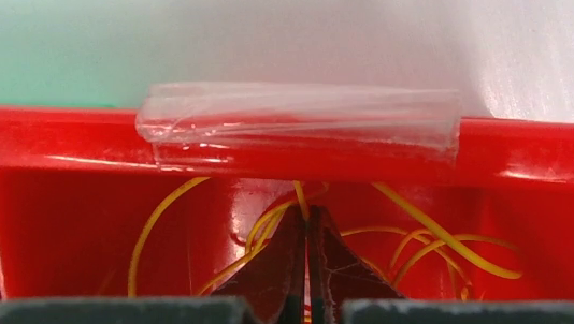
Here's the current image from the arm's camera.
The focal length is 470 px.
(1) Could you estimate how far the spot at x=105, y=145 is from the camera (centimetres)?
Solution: approximately 7.5 centimetres
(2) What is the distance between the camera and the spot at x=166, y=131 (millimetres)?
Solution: approximately 72 millimetres
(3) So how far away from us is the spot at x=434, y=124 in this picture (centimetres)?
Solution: approximately 6.7 centimetres
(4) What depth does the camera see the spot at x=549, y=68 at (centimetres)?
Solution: approximately 13.2 centimetres
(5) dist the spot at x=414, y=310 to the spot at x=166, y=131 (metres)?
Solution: approximately 0.050 metres
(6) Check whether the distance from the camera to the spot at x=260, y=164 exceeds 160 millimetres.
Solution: no
